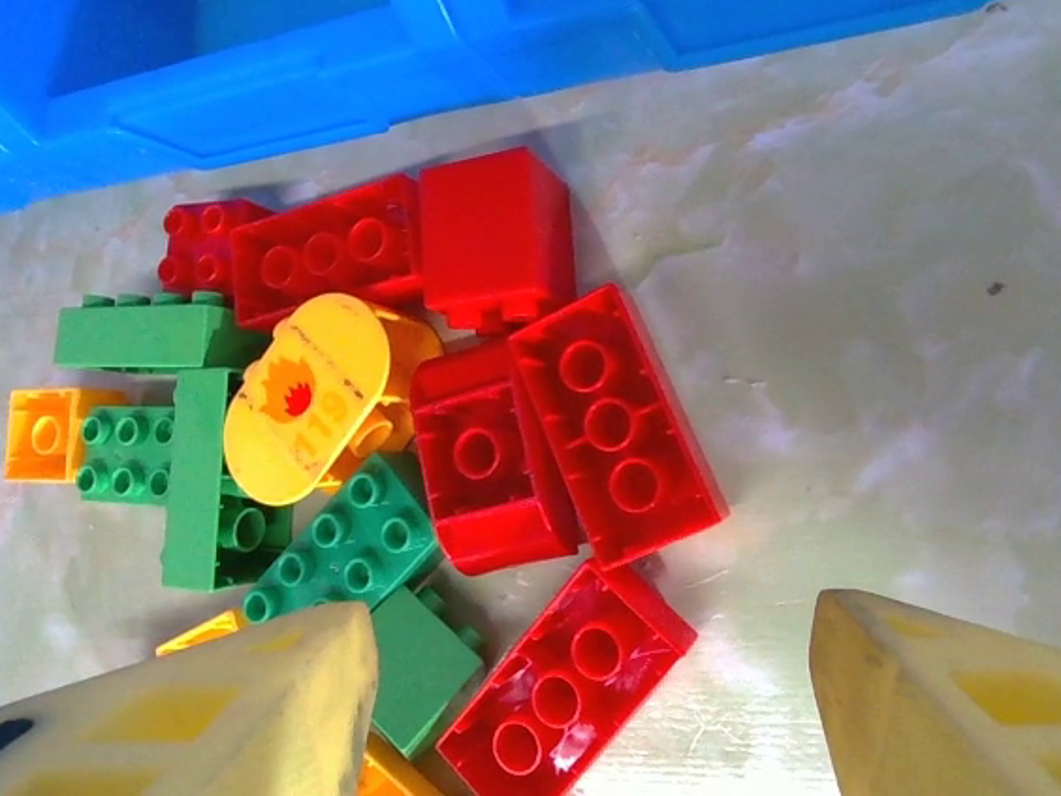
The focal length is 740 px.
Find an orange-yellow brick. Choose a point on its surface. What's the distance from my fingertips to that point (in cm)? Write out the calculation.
Where the fingertips would meet: at (592, 632), depth ≈ 9.3 cm
Orange-yellow brick: at (44, 446), depth ≈ 24.9 cm
Ahead = object depth - fingertip depth = 24.9 - 9.3 = 15.6 cm
Right of the fingertips ≈ -18.6 cm
Down from the fingertips ≈ -0.2 cm
Straight-line distance = sqrt(ahead^2 + right^2 + down^2) = sqrt(15.6^2 + (-18.6)^2 + (-0.2)^2) = 24.3 cm
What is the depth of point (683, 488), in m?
0.175
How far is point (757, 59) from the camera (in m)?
0.202
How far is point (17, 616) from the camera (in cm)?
27.1
